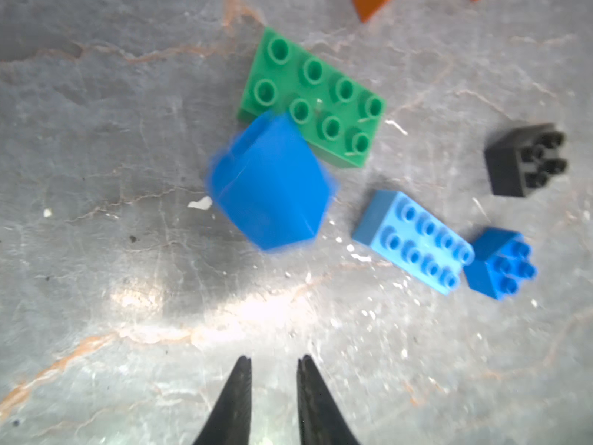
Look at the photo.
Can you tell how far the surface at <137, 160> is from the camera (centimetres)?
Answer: 10.6
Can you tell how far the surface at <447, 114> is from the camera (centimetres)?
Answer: 16.1
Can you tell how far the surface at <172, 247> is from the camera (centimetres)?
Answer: 11.7
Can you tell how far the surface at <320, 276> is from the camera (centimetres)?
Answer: 14.9
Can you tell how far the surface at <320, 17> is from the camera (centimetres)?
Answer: 12.4
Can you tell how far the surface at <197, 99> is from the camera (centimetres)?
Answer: 11.1
